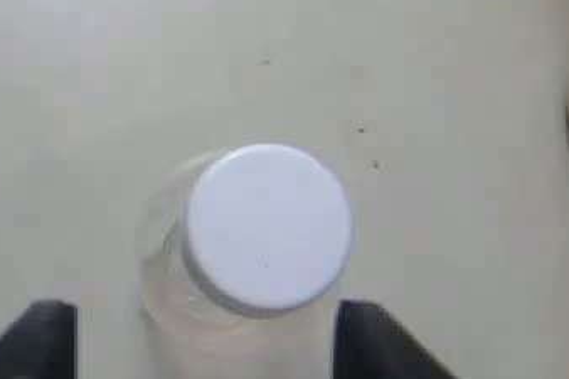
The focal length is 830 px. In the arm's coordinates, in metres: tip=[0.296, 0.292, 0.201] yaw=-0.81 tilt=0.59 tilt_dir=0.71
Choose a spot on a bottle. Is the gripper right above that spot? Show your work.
Bottle: at (258, 243)
Going straight down, the gripper lands at: (182, 341)
Error right in the image ≈ 0.014 m
Error up in the image ≈ 0.024 m
Image right, in the arm's axes = (cos(yaw), sin(yaw)) = (cos(-0.81), sin(-0.81)) = (0.689, -0.724)
Image up, in the arm's axes = (-sin(yaw), cos(yaw)) = (0.724, 0.689)
Move = error right × image right + error up × image up = 0.014 × (0.689, -0.724) + 0.024 × (0.724, 0.689) = (0.027, 0.006) m
New position = tip + move = (0.296, 0.292) + (0.027, 0.006) = (0.323, 0.298) m
Length of the move = √(0.027² + 0.006²) = 0.028 m
Lined up (within 0.02 m)? 0.028 ≥ 0.02, so no
